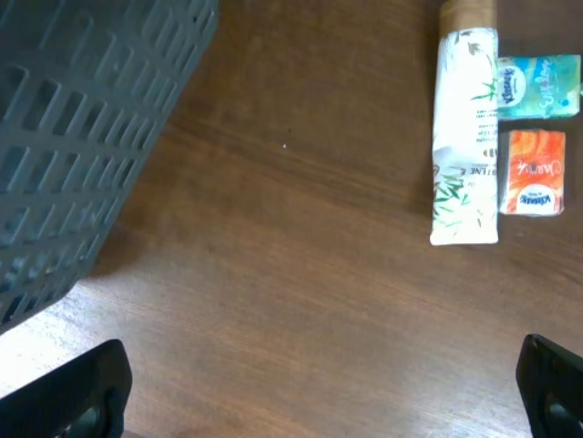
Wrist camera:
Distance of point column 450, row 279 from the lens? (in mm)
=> 368 millimetres.
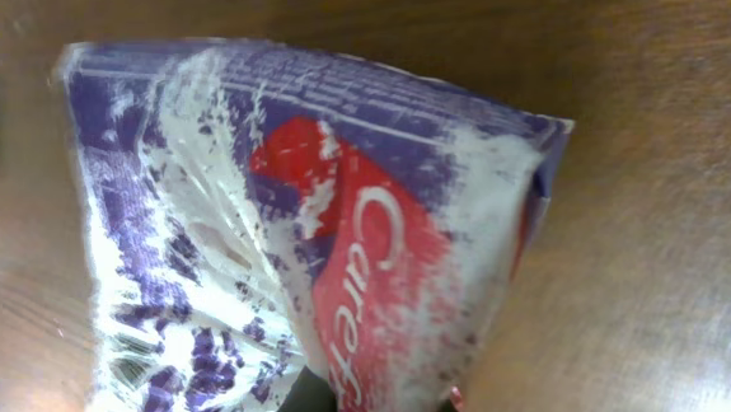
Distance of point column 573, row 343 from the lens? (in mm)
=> 115 millimetres.
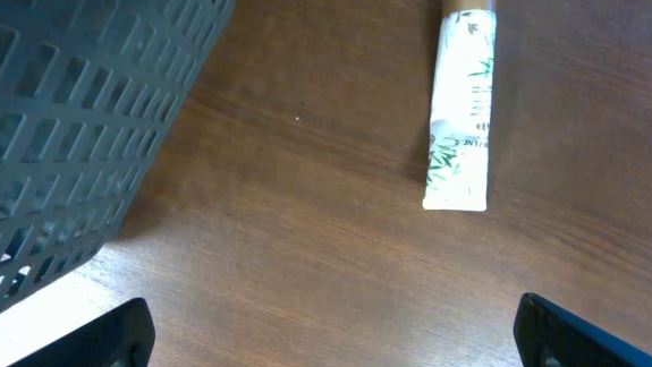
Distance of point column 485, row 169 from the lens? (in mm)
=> 339 millimetres.
